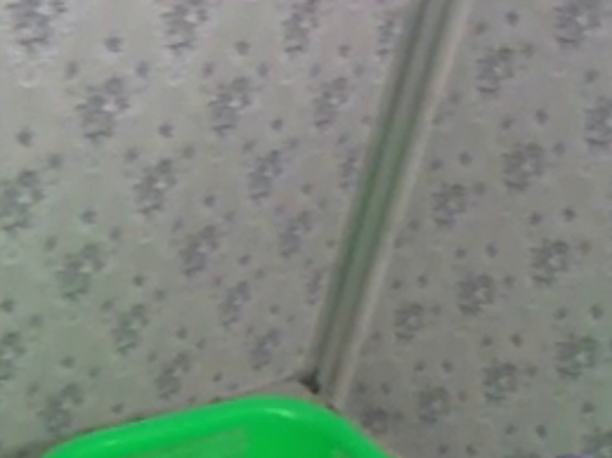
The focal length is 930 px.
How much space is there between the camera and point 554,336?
2.669 feet

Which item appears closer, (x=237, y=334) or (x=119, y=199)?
(x=119, y=199)

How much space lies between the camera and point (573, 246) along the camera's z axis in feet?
2.60

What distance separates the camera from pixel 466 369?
34.88 inches

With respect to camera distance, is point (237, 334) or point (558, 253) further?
point (237, 334)

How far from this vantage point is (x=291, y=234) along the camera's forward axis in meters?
0.88

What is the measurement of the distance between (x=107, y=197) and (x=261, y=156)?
0.491ft

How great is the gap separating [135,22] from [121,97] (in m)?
0.05

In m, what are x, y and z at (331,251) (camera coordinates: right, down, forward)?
(0.027, 0.024, 0.937)

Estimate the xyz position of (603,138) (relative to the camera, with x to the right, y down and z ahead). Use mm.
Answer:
(245, -74, 763)

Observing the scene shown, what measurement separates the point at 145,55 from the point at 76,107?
62mm

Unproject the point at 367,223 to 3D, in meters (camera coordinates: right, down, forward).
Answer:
(0.061, -0.004, 0.921)

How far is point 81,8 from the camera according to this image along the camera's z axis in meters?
0.63

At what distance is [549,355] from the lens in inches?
32.26

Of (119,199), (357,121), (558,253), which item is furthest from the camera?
(357,121)

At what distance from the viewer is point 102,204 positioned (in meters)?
0.71

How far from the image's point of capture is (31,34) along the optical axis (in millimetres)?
609

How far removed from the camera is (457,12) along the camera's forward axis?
0.84 m

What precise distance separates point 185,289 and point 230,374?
0.445 feet

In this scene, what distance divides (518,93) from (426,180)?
12.7cm

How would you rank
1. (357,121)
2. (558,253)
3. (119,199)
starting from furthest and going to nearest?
(357,121), (558,253), (119,199)

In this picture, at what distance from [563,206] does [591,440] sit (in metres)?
0.21

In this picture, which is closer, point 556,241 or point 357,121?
point 556,241
